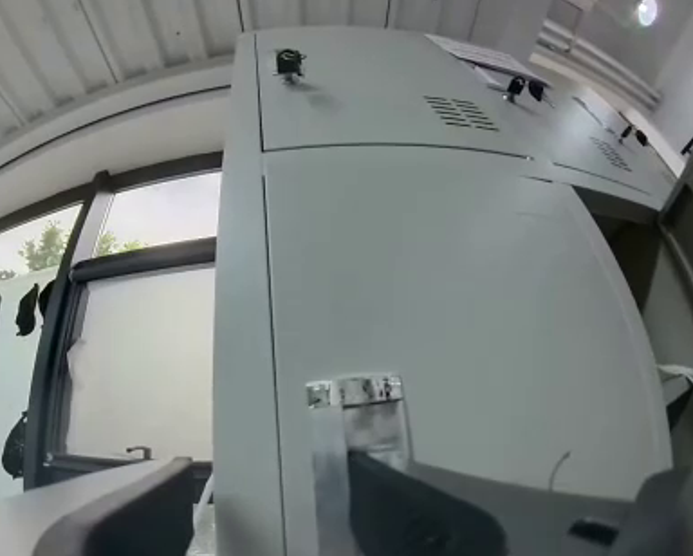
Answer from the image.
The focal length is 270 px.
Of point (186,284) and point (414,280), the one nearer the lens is point (414,280).
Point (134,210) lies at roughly 118 centimetres from the camera.
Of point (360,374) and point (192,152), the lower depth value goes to point (360,374).
